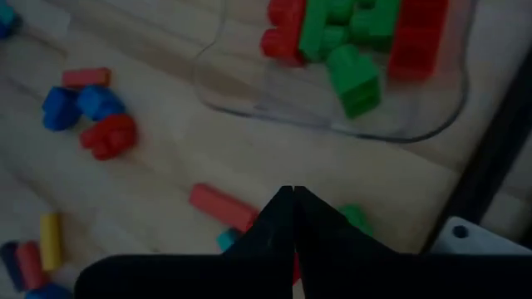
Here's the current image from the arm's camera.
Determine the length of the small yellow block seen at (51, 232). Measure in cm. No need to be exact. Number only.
8
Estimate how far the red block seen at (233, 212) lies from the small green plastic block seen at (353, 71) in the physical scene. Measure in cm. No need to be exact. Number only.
18
